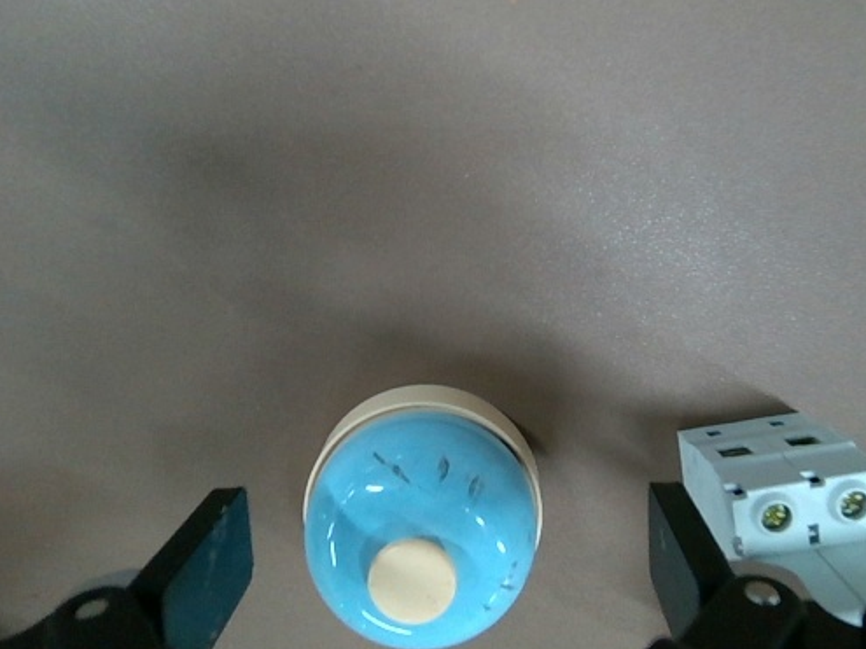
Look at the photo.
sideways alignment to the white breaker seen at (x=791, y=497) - Right 3.0 inches.
